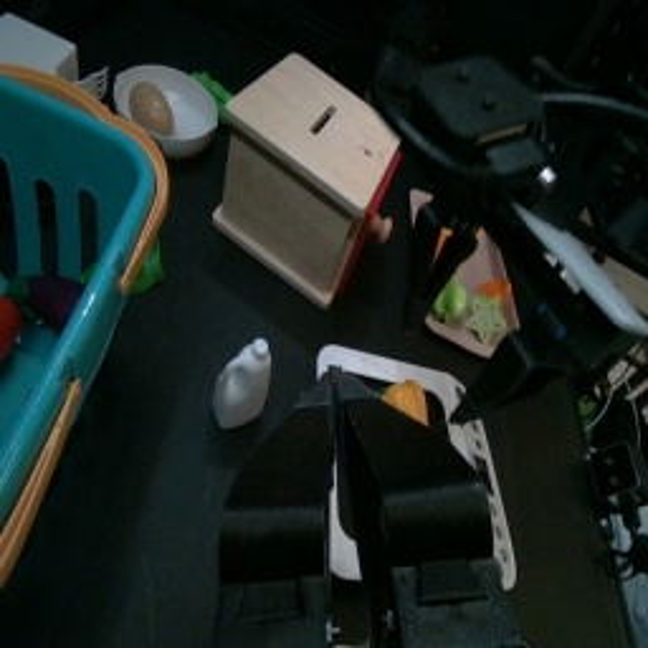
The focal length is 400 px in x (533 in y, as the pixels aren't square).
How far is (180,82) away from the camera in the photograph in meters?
0.510

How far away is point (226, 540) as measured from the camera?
69 millimetres

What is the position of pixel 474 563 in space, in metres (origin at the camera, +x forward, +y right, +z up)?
(0.071, 0.027, -0.032)

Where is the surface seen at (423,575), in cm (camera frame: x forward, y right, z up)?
(7.0, 1.8, -3.3)

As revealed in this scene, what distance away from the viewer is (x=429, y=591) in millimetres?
70

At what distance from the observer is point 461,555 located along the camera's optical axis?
2.79 inches

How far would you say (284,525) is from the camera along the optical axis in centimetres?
7.1

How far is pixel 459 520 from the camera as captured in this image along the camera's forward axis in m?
0.072

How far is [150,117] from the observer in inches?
17.40

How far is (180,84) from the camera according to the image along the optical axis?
20.09 inches

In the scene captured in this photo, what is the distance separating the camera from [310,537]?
0.070 metres
